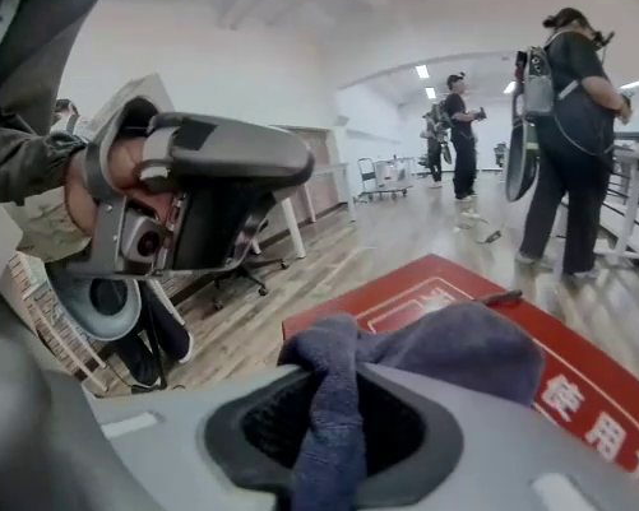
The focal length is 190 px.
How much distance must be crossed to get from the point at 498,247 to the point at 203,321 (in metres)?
2.208

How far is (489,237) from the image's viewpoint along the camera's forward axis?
4.157 feet

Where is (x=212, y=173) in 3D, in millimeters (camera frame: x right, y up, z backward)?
(-60, 45, -98)

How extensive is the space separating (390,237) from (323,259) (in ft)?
2.257

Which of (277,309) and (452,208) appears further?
(452,208)

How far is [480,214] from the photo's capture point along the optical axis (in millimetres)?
1763

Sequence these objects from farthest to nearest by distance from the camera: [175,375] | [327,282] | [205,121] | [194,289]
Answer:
1. [194,289]
2. [327,282]
3. [175,375]
4. [205,121]

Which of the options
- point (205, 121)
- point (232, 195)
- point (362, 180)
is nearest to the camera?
point (205, 121)

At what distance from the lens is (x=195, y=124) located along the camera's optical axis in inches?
3.40

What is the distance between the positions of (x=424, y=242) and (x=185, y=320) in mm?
1996

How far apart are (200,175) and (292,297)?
3.885 feet

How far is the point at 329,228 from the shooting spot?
2.520m

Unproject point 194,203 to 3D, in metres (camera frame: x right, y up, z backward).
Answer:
(-0.079, 0.033, -0.111)

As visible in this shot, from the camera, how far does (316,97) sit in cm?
277.7

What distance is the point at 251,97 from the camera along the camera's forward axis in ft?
6.319

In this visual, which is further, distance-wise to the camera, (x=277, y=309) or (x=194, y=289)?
(x=194, y=289)

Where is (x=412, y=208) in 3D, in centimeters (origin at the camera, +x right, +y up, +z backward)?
(132.9, 69.6, -256.9)

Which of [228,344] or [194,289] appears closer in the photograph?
[228,344]

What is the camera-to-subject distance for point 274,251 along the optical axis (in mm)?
2201

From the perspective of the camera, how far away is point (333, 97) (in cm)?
310.0

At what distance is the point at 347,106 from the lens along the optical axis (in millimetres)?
3455

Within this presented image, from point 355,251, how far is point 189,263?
1.587 m

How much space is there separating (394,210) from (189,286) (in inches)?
104.88
